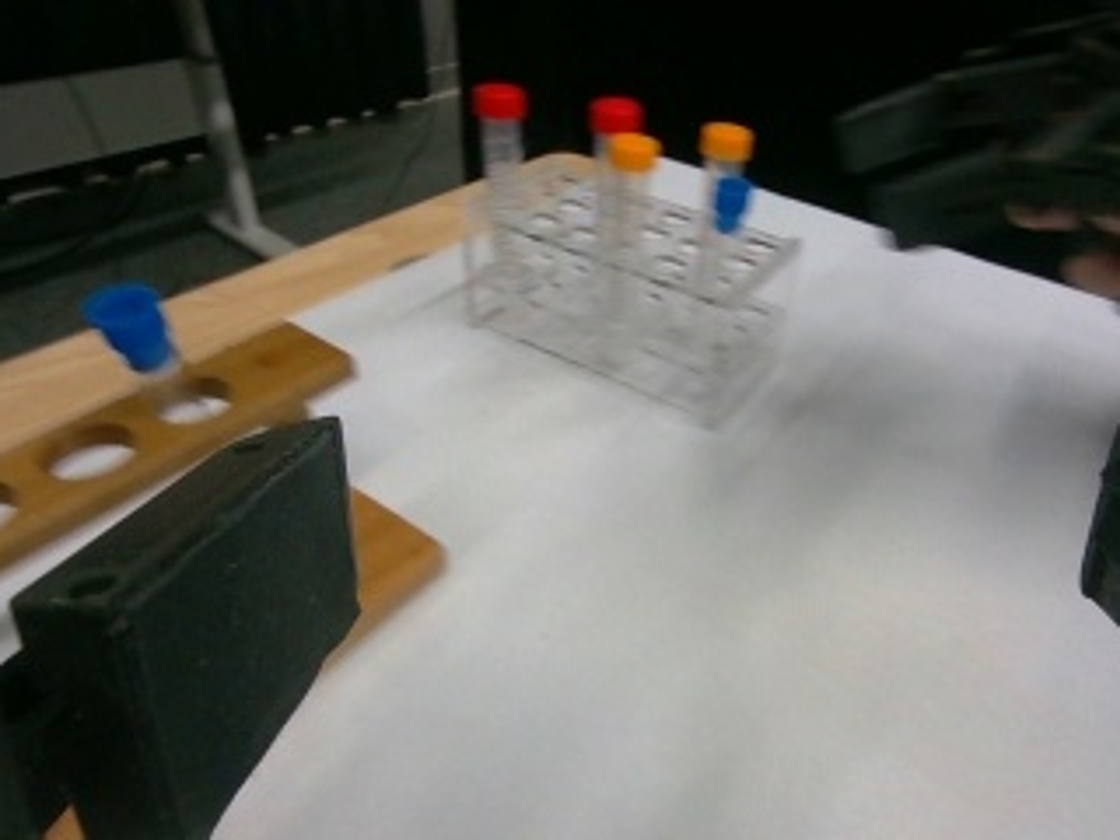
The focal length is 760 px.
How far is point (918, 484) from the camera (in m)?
0.353
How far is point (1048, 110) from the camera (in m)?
0.279
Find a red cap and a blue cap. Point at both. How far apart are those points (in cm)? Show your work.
Red cap: at (502, 103), depth: about 34.7 cm
Blue cap: at (124, 313), depth: about 19.5 cm
Difference across the image: about 13.6 cm
Depth difference = 34.7 - 19.5 = 15.2 cm
Straight-line distance = sqrt(difference across the image^2 + depth difference^2) = sqrt(13.6^2 + 15.2^2) = 20.4 cm
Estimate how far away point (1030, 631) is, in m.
0.291
